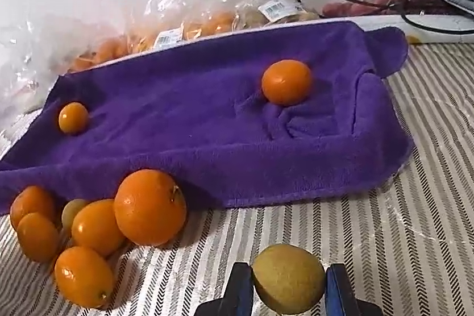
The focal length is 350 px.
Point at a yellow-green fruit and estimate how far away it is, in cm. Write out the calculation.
Position in the image: (289, 278)
Endpoints: (284, 243), (295, 315)
Size in the image = sqrt((295 - 284)**2 + (315 - 243)**2) = 73 px
Real size ~ 2.4 cm
Depth = focal length * real size / size in the image = 350 * 2.4 / 73 = 11.5 cm
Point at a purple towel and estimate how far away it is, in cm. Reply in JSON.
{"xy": [197, 117], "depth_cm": 28.2}
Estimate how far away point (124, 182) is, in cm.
17.7
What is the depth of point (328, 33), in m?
0.312
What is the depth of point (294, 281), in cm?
10.8
